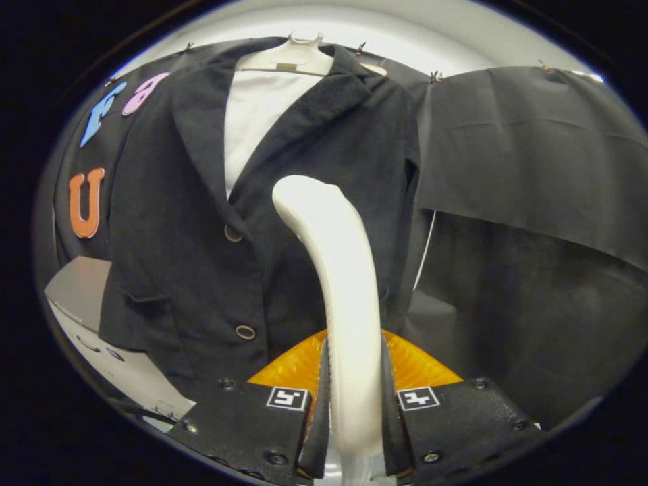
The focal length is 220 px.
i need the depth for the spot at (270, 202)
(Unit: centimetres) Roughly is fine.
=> About 21 cm.
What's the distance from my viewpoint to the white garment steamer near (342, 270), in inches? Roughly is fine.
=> Close to 5 in.
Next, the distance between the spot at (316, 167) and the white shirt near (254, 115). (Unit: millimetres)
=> Approximately 101 mm.
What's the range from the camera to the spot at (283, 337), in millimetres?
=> Roughly 232 mm.
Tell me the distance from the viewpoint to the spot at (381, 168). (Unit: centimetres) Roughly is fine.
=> 23 cm from the camera.
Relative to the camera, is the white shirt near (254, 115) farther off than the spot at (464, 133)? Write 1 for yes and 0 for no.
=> 0
